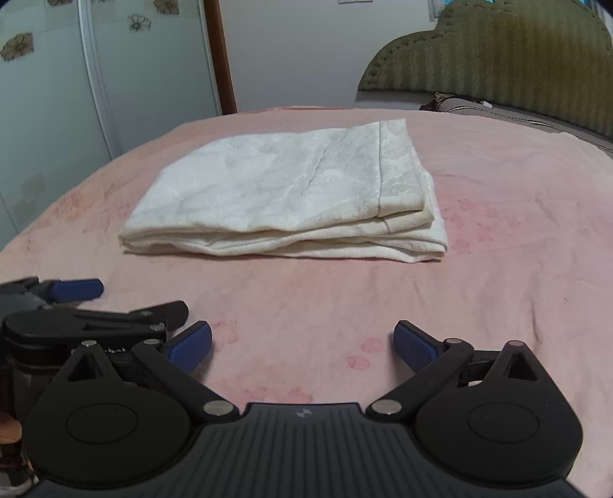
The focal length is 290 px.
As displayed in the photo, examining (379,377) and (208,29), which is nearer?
(379,377)

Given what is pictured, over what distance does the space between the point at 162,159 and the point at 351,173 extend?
341 millimetres

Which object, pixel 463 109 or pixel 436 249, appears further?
pixel 463 109

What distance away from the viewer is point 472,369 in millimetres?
81

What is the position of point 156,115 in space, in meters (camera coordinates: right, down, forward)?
(-0.628, -0.596, 0.940)

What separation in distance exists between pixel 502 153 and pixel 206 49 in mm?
1489

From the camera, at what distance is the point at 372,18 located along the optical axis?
99.7 cm

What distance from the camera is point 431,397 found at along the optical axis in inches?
2.44

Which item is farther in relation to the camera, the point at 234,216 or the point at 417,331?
the point at 234,216

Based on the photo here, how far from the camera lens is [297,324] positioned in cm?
16.0

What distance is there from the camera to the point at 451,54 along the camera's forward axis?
40.15 inches

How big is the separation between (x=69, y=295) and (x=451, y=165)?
41.8 centimetres

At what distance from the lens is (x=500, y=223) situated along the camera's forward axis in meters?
0.21

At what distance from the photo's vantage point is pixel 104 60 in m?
0.60

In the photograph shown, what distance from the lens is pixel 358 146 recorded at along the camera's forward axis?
26.5cm

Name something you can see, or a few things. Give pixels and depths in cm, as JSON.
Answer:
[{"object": "bedspread", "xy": [517, 230], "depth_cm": 20.3}]

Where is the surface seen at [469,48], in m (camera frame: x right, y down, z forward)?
(0.812, -1.077, 0.972)

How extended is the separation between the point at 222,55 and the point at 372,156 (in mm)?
1452
